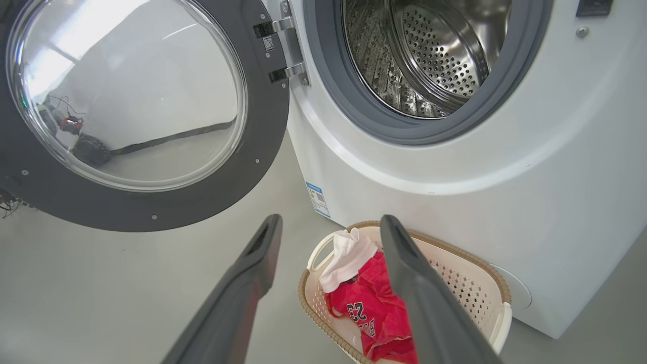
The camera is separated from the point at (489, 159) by 30.9 centimeters.
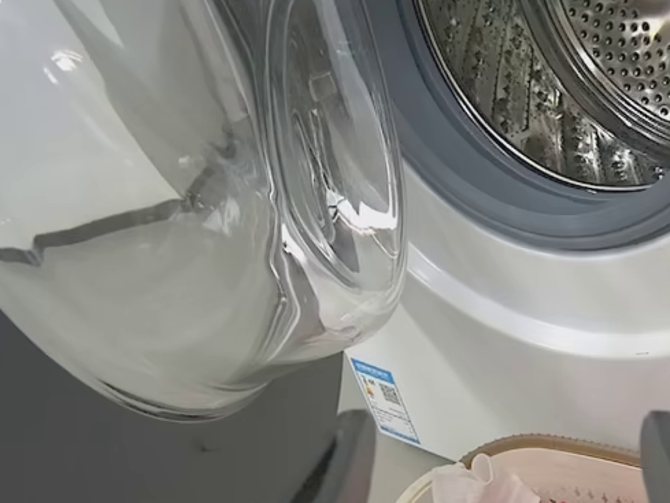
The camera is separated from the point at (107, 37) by 24.7 centimeters.
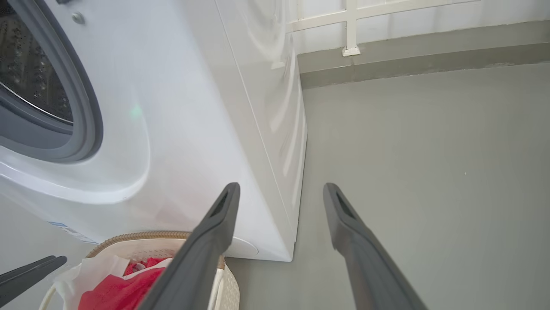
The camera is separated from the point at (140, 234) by 37.8 centimeters.
